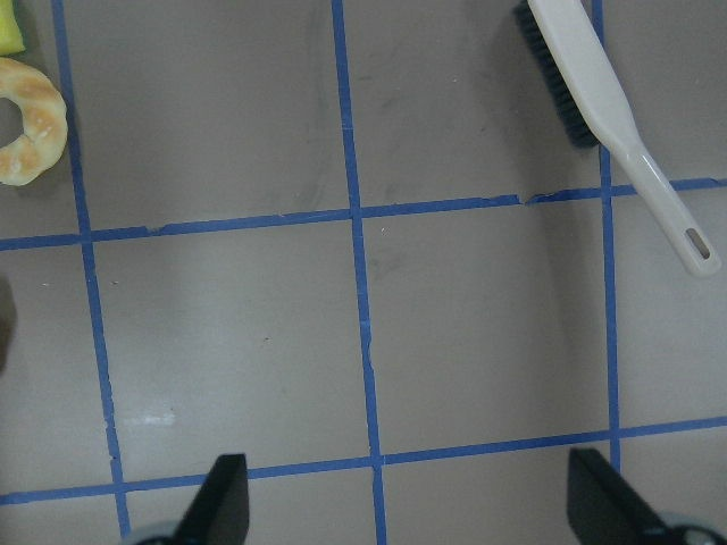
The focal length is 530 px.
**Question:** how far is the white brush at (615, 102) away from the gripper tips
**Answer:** 39.3cm, roughly.

